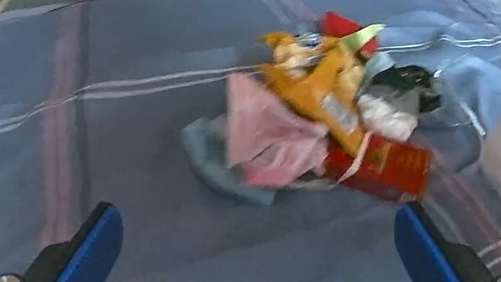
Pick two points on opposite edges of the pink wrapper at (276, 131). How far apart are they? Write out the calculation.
True size ≈ 6.9 cm
Edges: (274, 188), (278, 98)
Apparent size = √((278 − 274)² + (188 − 98)²) = 90 px
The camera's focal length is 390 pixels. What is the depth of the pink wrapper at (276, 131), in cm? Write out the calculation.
Depth = focal length × true size / apparent size = 390 × 6.9 / 90 = 29.9 cm
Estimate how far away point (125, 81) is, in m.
0.425
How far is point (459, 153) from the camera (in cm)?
35.9
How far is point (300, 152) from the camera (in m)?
0.303
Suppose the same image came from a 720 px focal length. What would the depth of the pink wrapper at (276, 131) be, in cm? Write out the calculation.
Depth = focal length × true size / apparent size = 720 × 6.9 / 90 = 55.2 cm
